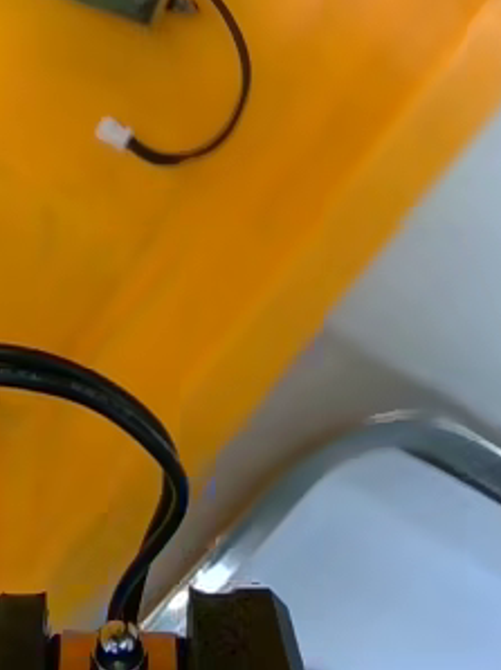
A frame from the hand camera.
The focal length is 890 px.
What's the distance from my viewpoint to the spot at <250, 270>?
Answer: 18.9 cm.
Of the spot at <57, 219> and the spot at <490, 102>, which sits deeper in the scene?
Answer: The spot at <57, 219>.
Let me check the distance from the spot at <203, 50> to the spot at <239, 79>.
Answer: 1.2 cm.
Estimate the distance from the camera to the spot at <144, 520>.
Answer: 20.5 cm.
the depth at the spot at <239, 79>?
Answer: 22.4 cm.
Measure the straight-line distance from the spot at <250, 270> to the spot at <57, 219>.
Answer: 7.1 cm.
